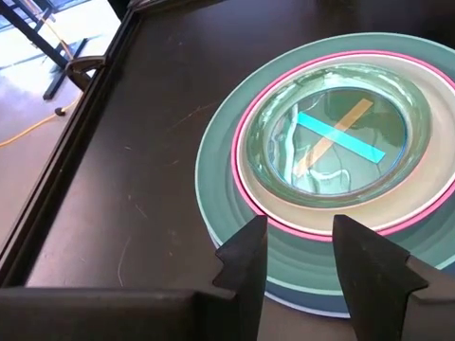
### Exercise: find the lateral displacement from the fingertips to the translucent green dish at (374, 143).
7.5 cm to the right

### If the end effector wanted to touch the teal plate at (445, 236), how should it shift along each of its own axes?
9.8 cm to the right / 4.6 cm down / 6.9 cm forward

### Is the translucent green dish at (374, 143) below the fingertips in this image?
no

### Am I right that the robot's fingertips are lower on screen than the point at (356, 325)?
no

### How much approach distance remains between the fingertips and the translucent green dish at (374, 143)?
15.0 cm

